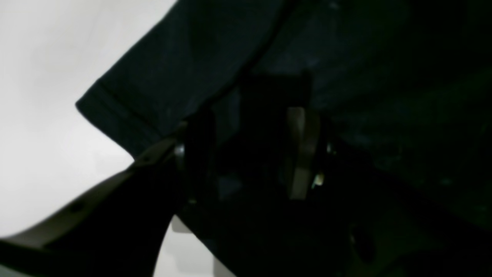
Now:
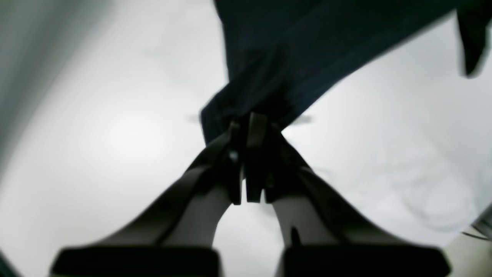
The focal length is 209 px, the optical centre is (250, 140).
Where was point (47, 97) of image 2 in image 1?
out of view
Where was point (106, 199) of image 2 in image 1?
out of view
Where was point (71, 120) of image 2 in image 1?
out of view
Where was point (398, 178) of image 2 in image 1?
out of view
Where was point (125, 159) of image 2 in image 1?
out of view
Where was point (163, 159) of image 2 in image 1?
out of view
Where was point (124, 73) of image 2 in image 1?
out of view
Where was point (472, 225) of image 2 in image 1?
out of view
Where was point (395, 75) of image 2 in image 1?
out of view
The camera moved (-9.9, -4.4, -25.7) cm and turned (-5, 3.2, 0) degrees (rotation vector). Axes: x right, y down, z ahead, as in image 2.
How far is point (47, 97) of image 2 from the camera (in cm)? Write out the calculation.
In image 1: out of view, so can't triangulate
Depth ≈ 35.0 cm
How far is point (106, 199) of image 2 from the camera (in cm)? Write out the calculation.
In image 1: out of view, so can't triangulate
Depth ≈ 38.6 cm
